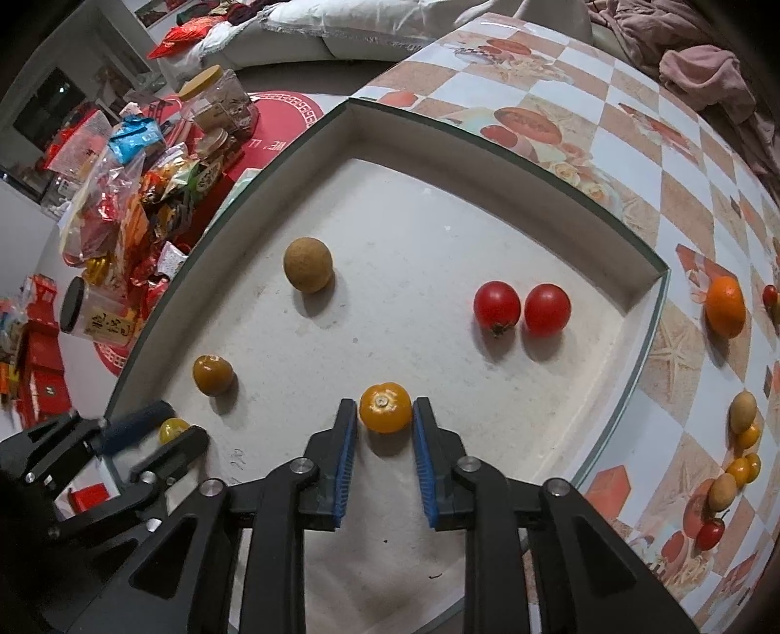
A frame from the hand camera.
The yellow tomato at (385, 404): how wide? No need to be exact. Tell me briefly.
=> The yellow tomato at (385, 404) measures 2 cm across.
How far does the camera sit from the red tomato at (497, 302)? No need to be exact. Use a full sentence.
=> Measured from the camera, the red tomato at (497, 302) is 12 cm away.
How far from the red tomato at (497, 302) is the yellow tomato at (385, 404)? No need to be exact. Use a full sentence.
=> The distance separating the yellow tomato at (385, 404) and the red tomato at (497, 302) is roughly 6 cm.
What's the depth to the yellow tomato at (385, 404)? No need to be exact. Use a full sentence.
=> The camera is separated from the yellow tomato at (385, 404) by 11 cm.
